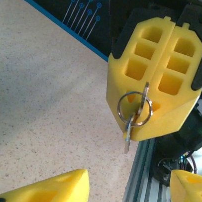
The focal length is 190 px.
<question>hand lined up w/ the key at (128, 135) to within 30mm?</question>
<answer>Yes.</answer>
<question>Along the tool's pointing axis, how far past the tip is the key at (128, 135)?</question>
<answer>Roughly 1.0cm.</answer>
